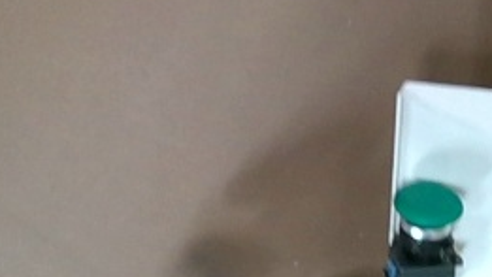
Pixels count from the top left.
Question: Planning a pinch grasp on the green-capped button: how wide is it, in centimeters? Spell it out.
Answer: Four centimetres

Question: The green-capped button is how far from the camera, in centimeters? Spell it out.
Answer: Forty centimetres

